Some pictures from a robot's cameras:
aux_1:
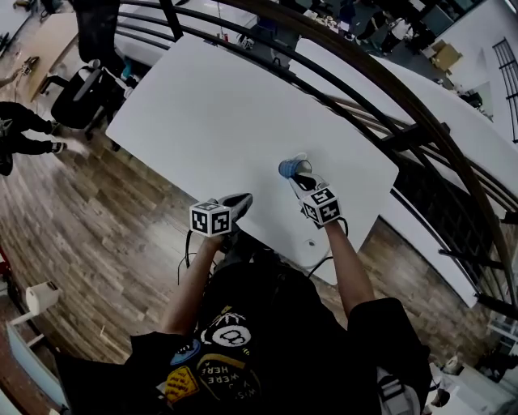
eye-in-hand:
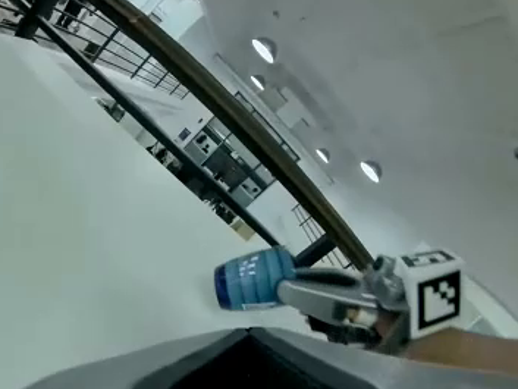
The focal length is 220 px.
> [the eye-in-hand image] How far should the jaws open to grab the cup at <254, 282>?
0.068 m
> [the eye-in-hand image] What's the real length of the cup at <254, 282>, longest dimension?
0.105 m
